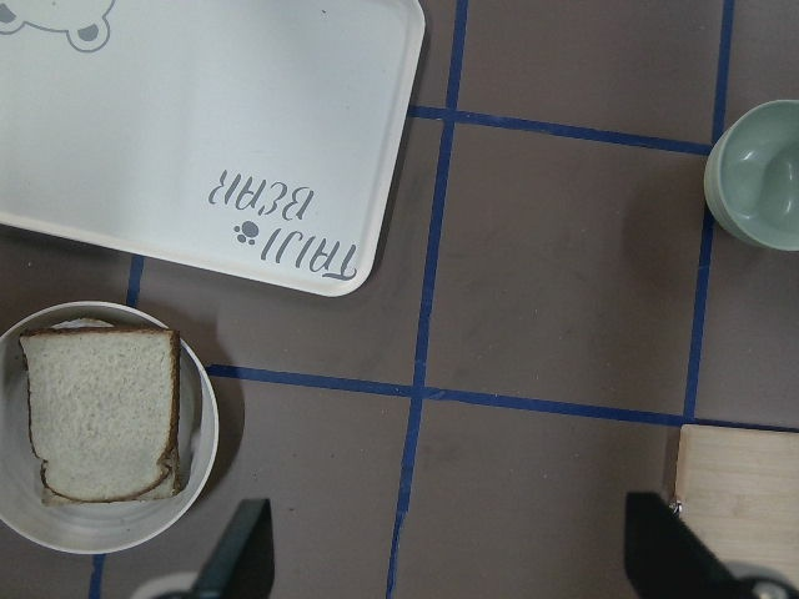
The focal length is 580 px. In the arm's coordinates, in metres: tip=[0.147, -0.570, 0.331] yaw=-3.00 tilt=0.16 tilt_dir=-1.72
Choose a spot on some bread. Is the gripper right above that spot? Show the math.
Bread: at (104, 393)
Spot straight below the gripper: (400, 393)
Offset right in the image: about -0.231 m
Offset up in the image: about 0.009 m
Image right, in the arm's axes = (cos(yaw), sin(yaw)) = (cos(-3.00), sin(-3.00)) = (-0.990, -0.141)
Image up, in the arm's axes = (-sin(yaw), cos(yaw)) = (0.141, -0.990)
Move = offset right * image right + offset up * image up = -0.231 * (-0.990, -0.141) + 0.009 * (0.141, -0.990) = (0.230, 0.024) m
New position = tip + move = (0.147, -0.570) + (0.230, 0.024) = (0.377, -0.546) m
Length of the move = sqrt(0.230^2 + 0.024^2) = 0.231 m
Lined up (within 0.02 m)? 0.231 >= 0.02, so no
